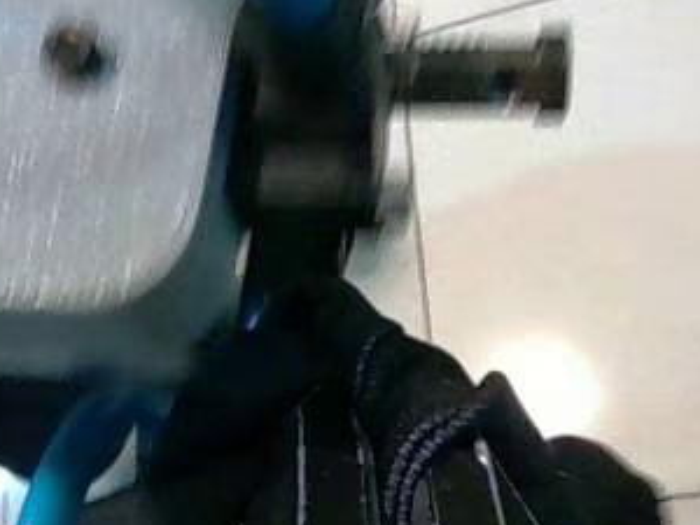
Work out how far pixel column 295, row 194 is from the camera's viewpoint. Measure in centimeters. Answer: ~10.0 cm
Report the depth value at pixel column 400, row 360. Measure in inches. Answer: ~3.8 in
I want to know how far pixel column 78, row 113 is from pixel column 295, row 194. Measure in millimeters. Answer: ~24 mm
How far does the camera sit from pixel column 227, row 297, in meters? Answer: ~0.100 m
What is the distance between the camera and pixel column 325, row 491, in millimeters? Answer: ~82 mm
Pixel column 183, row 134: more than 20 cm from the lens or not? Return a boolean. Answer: False
